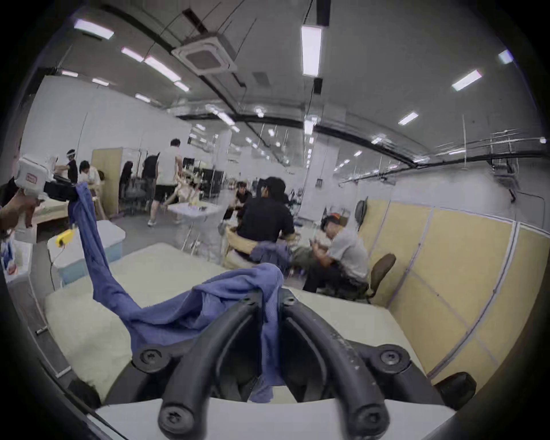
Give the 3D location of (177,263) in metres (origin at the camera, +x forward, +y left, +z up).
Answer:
(1.010, 0.703, -0.309)

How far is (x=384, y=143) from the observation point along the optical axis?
5352mm

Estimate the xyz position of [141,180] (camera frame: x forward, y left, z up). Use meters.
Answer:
(2.928, 3.194, 0.955)

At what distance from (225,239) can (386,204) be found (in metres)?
2.524

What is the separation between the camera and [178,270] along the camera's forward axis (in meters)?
0.937

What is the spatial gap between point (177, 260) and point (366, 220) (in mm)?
2959

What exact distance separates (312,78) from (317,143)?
104.44 inches

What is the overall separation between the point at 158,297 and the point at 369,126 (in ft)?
27.485

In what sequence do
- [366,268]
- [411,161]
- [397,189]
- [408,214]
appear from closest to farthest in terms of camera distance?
1. [366,268]
2. [408,214]
3. [411,161]
4. [397,189]

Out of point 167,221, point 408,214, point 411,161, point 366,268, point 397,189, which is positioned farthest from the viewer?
point 397,189

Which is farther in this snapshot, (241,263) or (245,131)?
(245,131)

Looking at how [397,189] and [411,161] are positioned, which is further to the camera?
[397,189]

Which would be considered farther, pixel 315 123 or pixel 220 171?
pixel 220 171

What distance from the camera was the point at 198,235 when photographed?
1.951 metres

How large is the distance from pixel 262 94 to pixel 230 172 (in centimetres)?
416.8

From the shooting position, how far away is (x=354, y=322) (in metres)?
0.811

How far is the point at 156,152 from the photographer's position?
3.770 meters

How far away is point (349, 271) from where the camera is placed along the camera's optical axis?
1.350 metres

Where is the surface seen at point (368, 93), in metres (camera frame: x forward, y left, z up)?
(3.941, -3.296, 4.467)

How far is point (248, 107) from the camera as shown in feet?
19.071

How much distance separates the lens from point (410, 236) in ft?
4.483

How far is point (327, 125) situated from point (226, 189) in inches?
226.14

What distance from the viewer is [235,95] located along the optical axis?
20.558 ft
